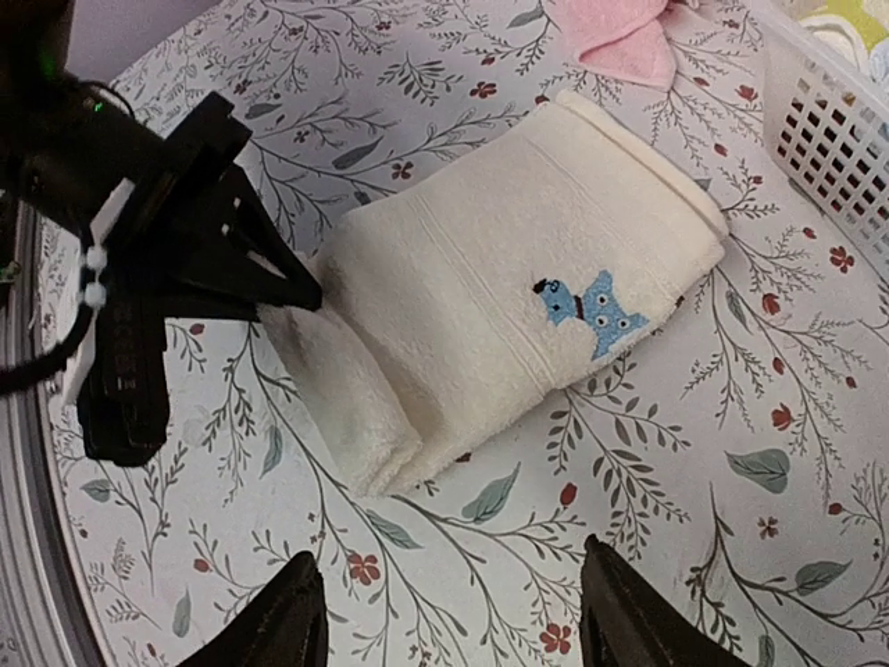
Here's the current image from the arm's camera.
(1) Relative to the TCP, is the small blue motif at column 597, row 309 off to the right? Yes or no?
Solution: yes
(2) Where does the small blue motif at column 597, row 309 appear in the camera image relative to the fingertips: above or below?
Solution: above
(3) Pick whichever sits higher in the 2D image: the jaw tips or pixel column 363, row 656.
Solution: the jaw tips
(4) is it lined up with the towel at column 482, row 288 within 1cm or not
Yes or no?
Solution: no
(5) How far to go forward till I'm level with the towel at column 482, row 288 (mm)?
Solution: ~137mm
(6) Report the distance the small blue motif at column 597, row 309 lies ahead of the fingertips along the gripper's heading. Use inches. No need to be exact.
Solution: ~5in
